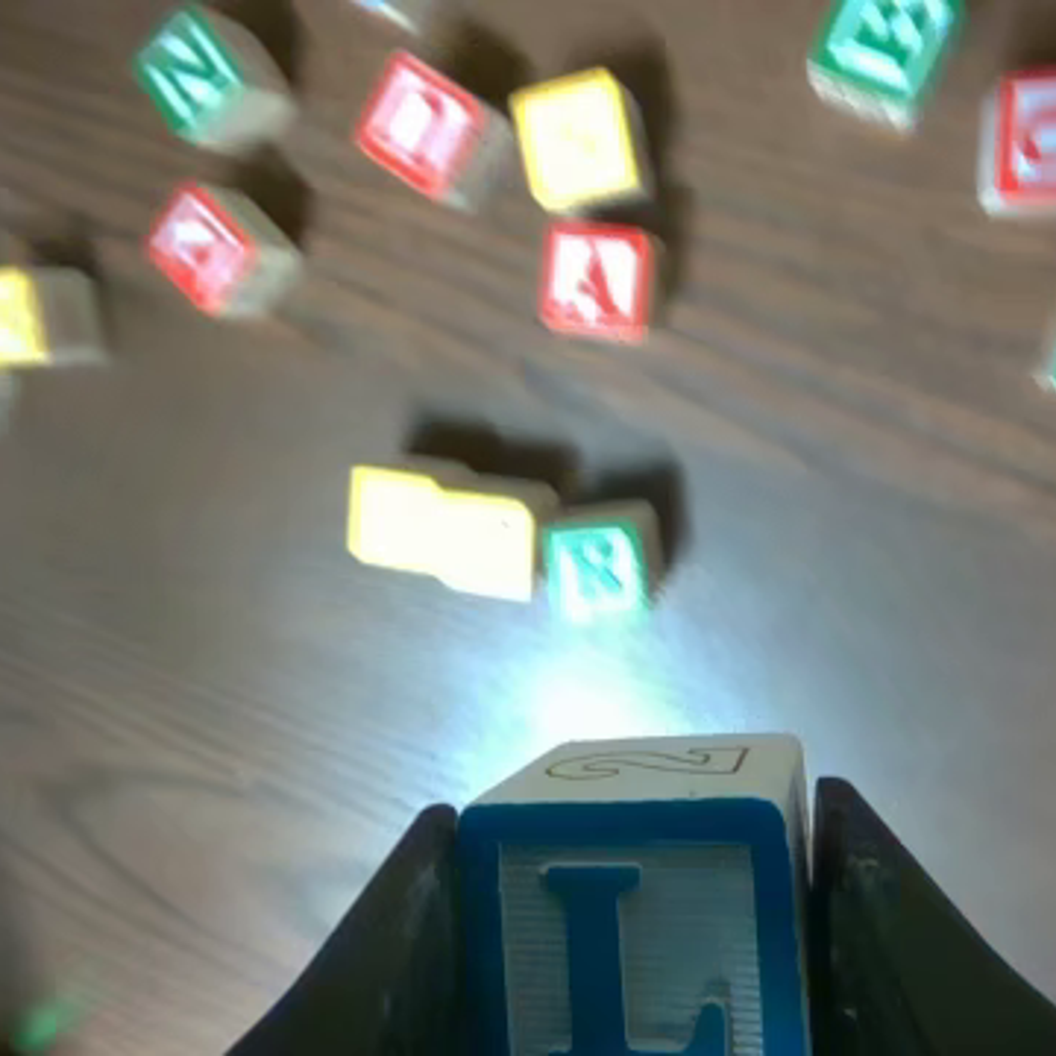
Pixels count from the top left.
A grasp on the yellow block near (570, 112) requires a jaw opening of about 3.3 centimetres.
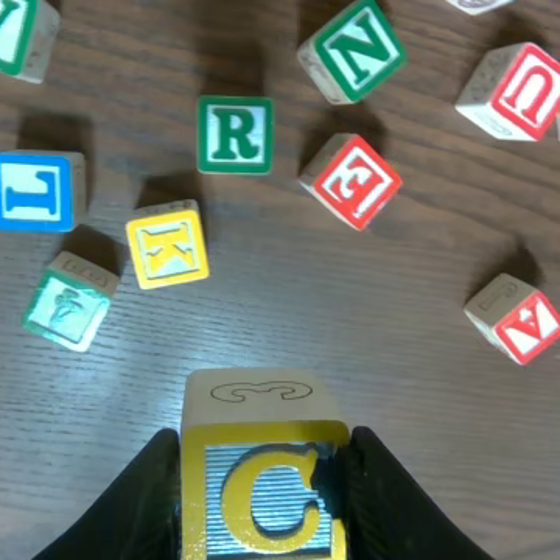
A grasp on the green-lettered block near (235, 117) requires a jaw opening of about 3.0 centimetres.
